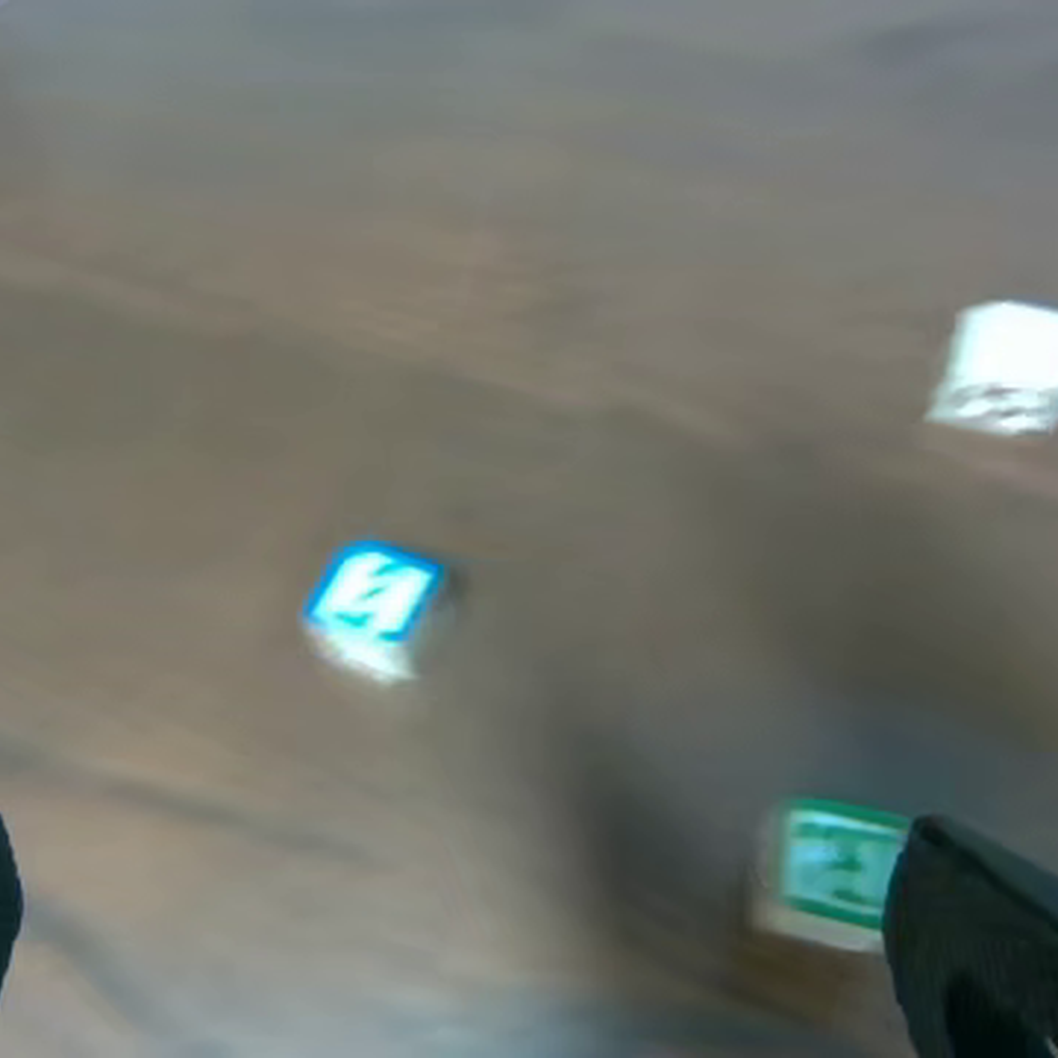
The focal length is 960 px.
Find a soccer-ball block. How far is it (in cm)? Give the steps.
Pixel: (368, 603)
Edges: (350, 667), (392, 548)
Size in the image = sqrt((392 - 350)**2 + (667 - 548)**2) = 126 px
True size ~ 4.3 cm
Distance = focal length * true size / size in the image = 960 * 4.3 / 126 = 32.8 cm
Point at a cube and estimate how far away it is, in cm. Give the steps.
Pixel: (1021, 354)
Edges: (1002, 432), (1028, 305)
Size in the image = sqrt((1028 - 1002)**2 + (432 - 305)**2) = 130 px
True size ~ 4.4 cm
Distance = focal length * true size / size in the image = 960 * 4.4 / 130 = 32.5 cm
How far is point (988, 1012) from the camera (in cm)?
8.0
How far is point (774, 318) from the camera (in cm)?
37.8
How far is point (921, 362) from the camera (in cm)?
35.7
